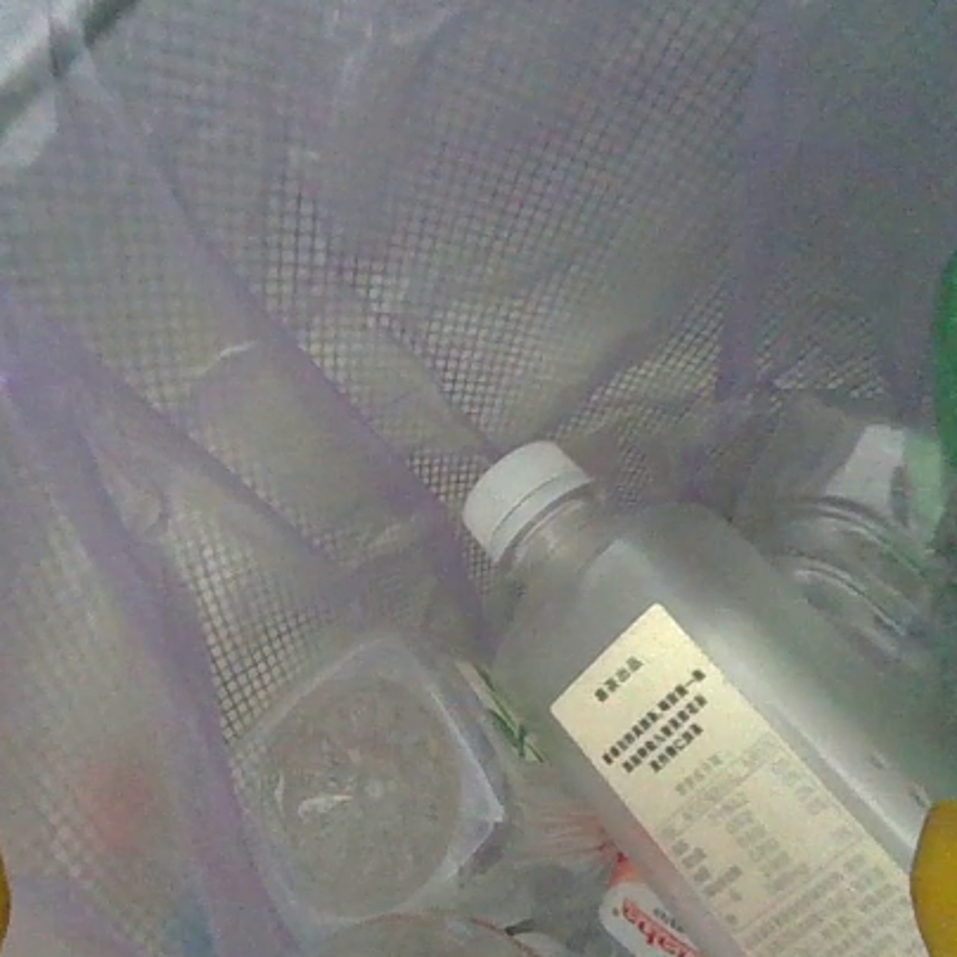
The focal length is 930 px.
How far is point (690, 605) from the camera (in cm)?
17.8
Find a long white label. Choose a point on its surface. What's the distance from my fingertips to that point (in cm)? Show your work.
Where the fingertips would meet: at (461, 853), depth ≈ 9.3 cm
Long white label: at (813, 898), depth ≈ 16.0 cm
Ahead = object depth - fingertip depth = 16.0 - 9.3 = 6.7 cm
Right of the fingertips ≈ 6.2 cm
Down from the fingertips ≈ 3.3 cm
Distance = sqrt(ahead^2 + right^2 + down^2) = sqrt(6.7^2 + 6.2^2 + 3.3^2) = 9.7 cm
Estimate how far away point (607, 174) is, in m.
0.183
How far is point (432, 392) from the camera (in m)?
0.215
